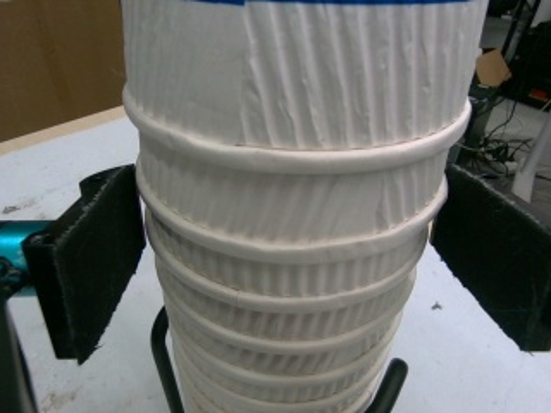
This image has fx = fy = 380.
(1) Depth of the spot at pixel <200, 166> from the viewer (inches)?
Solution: 2.4 in
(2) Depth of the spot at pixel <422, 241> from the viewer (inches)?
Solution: 3.2 in
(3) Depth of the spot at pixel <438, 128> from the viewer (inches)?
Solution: 2.5 in
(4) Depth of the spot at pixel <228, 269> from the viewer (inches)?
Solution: 2.7 in
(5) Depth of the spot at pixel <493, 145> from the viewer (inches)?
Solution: 71.9 in
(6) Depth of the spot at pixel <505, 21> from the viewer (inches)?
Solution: 94.8 in
